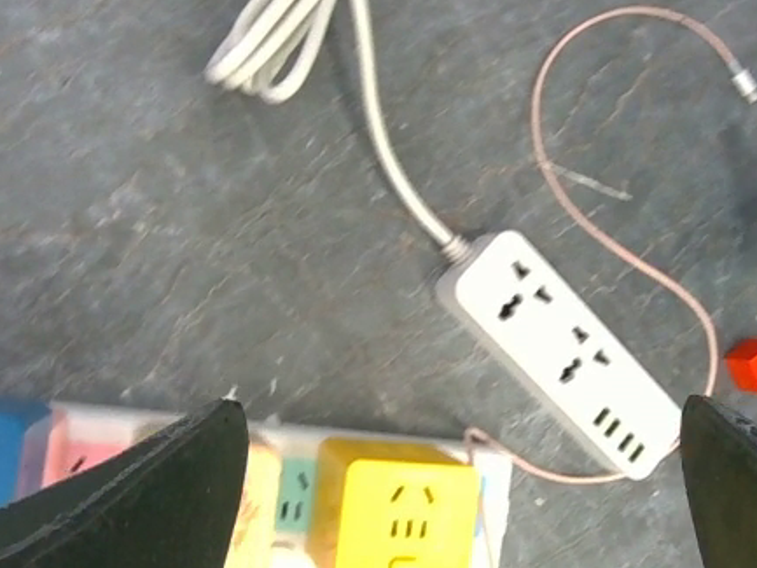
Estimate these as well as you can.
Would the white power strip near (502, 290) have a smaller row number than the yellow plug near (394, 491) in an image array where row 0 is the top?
yes
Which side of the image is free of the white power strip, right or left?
left
